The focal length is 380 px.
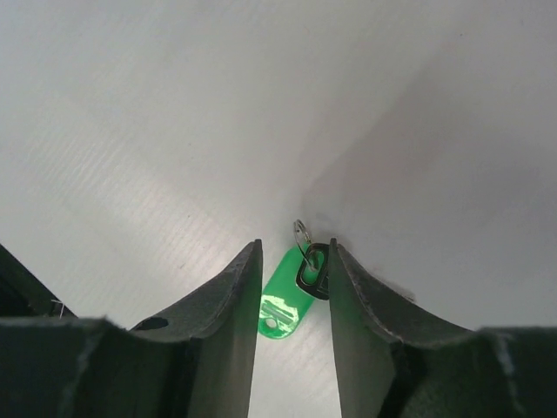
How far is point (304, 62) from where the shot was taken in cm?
16.6

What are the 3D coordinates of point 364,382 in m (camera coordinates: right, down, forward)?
(0.017, 0.035, 0.075)

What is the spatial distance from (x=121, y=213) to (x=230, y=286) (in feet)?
0.368

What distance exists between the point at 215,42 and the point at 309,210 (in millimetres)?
88

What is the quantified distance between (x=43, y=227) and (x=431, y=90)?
7.88 inches

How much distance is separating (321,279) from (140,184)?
98 mm

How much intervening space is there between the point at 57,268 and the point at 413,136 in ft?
0.616

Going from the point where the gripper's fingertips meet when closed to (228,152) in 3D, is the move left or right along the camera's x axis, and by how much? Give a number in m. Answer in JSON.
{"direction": "left", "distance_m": 0.029}

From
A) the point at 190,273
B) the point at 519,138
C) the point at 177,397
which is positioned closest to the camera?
the point at 177,397

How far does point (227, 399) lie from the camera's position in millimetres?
80

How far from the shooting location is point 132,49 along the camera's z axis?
0.598ft

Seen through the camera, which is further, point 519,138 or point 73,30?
point 73,30

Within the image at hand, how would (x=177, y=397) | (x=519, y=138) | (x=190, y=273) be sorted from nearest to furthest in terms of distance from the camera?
(x=177, y=397) → (x=519, y=138) → (x=190, y=273)

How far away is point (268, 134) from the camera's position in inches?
6.73

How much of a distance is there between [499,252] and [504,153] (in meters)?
0.042

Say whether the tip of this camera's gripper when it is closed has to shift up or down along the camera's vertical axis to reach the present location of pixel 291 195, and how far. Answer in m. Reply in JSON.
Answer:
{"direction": "up", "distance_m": 0.023}

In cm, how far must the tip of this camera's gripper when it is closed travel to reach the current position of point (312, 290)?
2.9

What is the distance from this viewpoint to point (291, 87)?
16.8 centimetres

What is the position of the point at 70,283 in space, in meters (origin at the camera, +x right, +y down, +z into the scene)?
(-0.107, 0.038, 0.198)

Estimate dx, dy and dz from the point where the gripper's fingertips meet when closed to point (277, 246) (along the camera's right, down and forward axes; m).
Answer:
(-0.007, 0.000, 0.024)

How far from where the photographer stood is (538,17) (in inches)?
5.70

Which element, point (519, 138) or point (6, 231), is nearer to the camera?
point (519, 138)

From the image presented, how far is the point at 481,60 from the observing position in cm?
15.0

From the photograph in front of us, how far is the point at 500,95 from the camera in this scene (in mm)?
149

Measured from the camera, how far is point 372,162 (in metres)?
0.162

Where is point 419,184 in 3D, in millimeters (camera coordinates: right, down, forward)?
(61, -11, 159)

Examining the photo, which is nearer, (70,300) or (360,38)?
(360,38)
